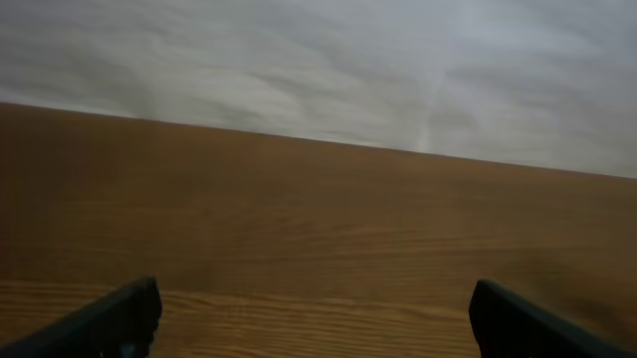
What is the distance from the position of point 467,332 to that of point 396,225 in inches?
6.31

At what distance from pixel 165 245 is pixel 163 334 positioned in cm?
10.7

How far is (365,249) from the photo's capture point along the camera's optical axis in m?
0.381

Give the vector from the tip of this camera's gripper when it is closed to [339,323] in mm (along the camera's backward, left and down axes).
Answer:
(-192, -25, 93)

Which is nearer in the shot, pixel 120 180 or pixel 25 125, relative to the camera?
pixel 120 180

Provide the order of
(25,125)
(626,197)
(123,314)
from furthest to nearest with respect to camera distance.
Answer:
(626,197) → (25,125) → (123,314)

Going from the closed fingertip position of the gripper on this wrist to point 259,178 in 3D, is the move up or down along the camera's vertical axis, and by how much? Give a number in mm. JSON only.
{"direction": "up", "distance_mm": 38}

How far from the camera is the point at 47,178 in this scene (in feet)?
1.358

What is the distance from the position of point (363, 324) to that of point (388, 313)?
0.030 meters

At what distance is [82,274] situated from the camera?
0.295 meters

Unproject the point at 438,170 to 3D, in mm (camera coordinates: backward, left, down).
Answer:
(-599, -237, -17)

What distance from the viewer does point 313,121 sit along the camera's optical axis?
2.055ft

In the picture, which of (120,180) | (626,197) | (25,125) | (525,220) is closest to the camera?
(120,180)

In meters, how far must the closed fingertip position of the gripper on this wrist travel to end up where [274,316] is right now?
0.210

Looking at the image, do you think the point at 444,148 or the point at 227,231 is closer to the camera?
the point at 227,231

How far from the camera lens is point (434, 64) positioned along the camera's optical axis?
1.897ft

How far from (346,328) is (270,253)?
0.377 feet

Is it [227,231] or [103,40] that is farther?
[103,40]

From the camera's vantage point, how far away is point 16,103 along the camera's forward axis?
587mm

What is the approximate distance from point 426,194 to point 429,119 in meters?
0.186

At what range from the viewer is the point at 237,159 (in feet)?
1.732

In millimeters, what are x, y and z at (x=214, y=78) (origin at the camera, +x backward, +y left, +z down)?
(-578, 174, -183)

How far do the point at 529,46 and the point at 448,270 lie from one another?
457 mm

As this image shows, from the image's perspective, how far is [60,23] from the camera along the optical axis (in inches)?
20.59

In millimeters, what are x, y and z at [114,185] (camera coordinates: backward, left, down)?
(-421, 258, 7)

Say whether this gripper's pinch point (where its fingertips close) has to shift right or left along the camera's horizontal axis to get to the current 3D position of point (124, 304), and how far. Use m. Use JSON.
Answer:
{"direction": "left", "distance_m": 0.049}

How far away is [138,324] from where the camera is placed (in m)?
0.089
